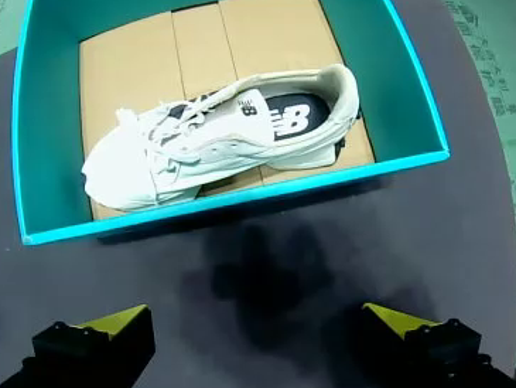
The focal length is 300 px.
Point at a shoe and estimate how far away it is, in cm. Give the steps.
Position in the image: (208, 139)
Edge pixels: (210, 93), (230, 176)
Apparent size = √((230 - 210)² + (176 - 93)²) = 85 px
Physical size ≈ 7.5 cm
Depth = focal length · physical size / apparent size = 300 · 7.5 / 85 = 26.5 cm
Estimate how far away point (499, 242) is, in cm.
35.4
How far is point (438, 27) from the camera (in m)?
0.38
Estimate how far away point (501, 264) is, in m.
0.35
